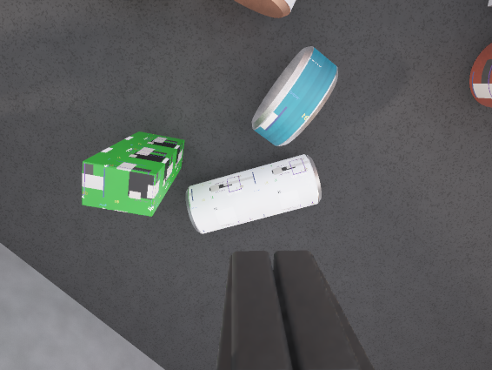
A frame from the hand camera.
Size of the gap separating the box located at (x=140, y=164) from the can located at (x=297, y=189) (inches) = 0.7
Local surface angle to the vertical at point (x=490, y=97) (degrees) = 0
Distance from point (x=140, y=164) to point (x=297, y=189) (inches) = 6.0
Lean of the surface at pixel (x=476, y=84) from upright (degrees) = 0
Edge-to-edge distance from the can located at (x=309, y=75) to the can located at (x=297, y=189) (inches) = 0.8
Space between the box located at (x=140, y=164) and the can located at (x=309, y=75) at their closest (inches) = 2.9
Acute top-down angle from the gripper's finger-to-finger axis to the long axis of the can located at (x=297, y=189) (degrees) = 15
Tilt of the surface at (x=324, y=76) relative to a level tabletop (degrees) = 38
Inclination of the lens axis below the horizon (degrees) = 73
